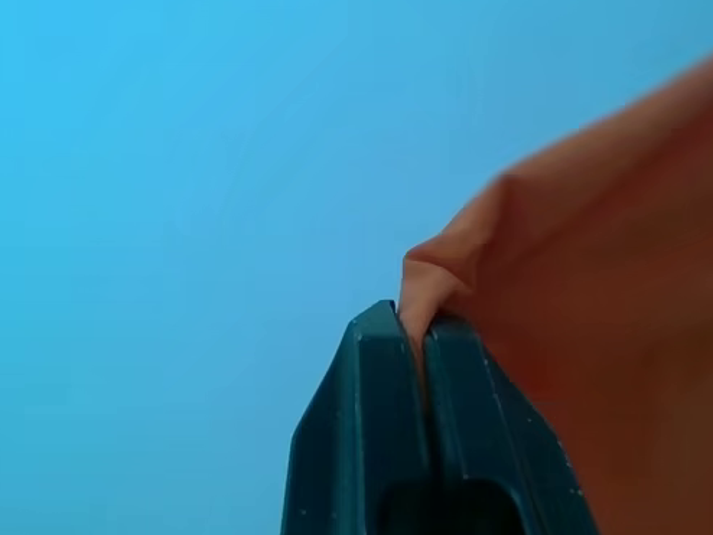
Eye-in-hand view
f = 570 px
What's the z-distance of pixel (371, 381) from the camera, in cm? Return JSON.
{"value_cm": 7}
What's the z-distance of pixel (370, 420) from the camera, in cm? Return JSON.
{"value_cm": 7}
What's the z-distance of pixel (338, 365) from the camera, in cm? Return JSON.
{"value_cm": 8}
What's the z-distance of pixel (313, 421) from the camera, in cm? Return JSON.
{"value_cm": 7}
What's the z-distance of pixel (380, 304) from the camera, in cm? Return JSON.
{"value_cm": 9}
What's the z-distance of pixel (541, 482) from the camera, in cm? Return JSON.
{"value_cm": 6}
